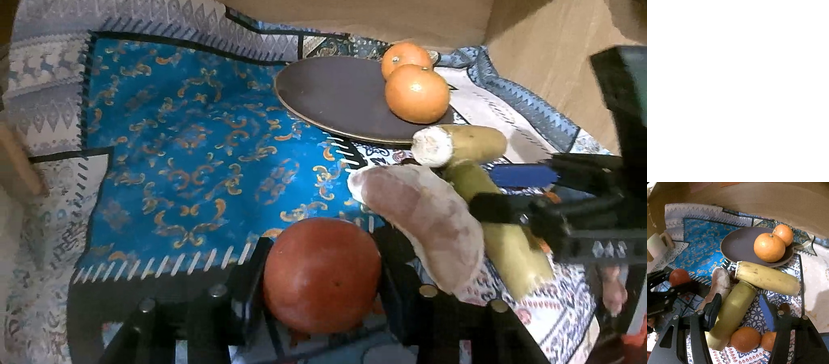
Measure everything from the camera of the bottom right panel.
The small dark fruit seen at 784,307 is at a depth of 108 millimeters.
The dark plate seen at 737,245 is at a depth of 238 millimeters.
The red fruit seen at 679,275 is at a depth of 140 millimeters.
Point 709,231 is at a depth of 286 millimeters.
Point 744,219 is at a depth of 289 millimeters.
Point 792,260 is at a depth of 179 millimeters.
